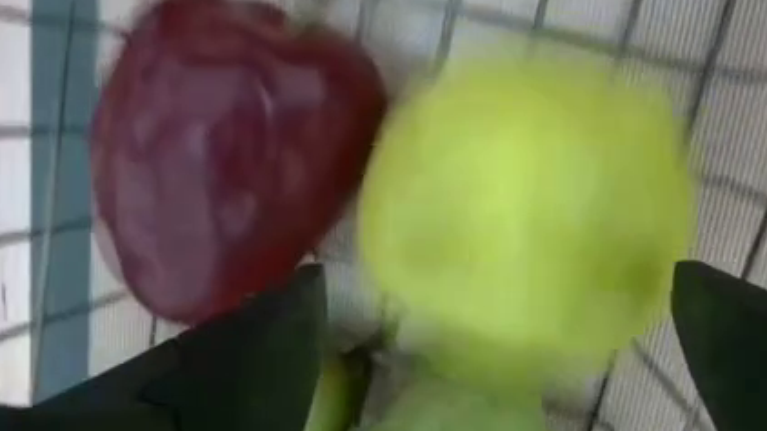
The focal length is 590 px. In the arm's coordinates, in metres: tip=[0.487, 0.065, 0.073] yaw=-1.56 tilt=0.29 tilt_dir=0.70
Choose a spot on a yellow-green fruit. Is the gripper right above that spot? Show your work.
Yellow-green fruit: at (522, 210)
Going straight down, the gripper lands at: (499, 288)
Gap right in the picture ≈ 0.004 m
Gap up in the picture ≈ 0.015 m
Picture right, in the arm's axes = (cos(yaw), sin(yaw)) = (cos(-1.56), sin(-1.56)) = (0.011, -1.000)
Picture up, in the arm's axes = (-sin(yaw), cos(yaw)) = (1.000, 0.011)
Move = gap right × picture right + gap up × picture up = 0.004 × (0.011, -1.000) + 0.015 × (1.000, 0.011) = (0.015, -0.004) m
New position = tip + move = (0.487, 0.065) + (0.015, -0.004) = (0.502, 0.061) m
Distance to move = √(0.015² + (-0.004)²) = 0.016 m
Lined up (within 0.02 m)? 0.016 < 0.02, so yes
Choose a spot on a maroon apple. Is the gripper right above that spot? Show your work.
Maroon apple: at (231, 171)
Going straight down, the gripper lands at: (499, 288)
Gap right in the picture ≈ -0.060 m
Gap up in the picture ≈ 0.020 m
Picture right, in the arm's axes = (cos(yaw), sin(yaw)) = (cos(-1.56), sin(-1.56)) = (0.011, -1.000)
Picture up, in the arm's axes = (-sin(yaw), cos(yaw)) = (1.000, 0.011)
Move = gap right × picture right + gap up × picture up = -0.060 × (0.011, -1.000) + 0.020 × (1.000, 0.011) = (0.019, 0.060) m
New position = tip + move = (0.487, 0.065) + (0.019, 0.060) = (0.506, 0.125) m
Distance to move = √(0.019² + 0.060²) = 0.063 m
Lined up (within 0.02 m)? 0.063 ≥ 0.02, so no
